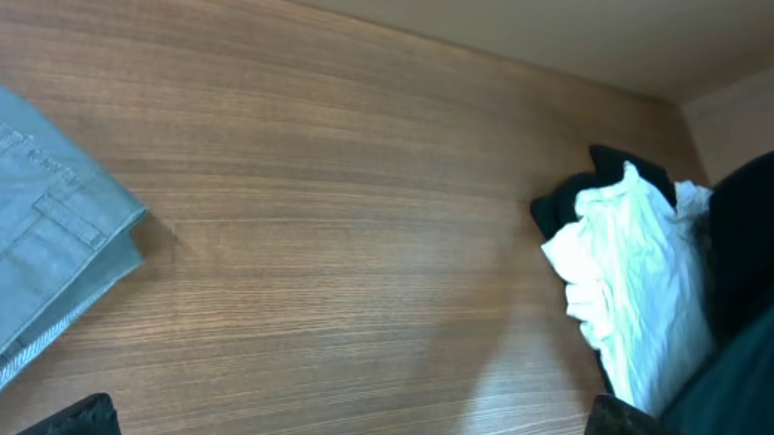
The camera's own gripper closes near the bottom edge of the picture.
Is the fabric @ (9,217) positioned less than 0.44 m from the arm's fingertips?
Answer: Yes.
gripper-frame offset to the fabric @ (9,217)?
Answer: Left 0.214 m / down 0.041 m / forward 0.202 m.
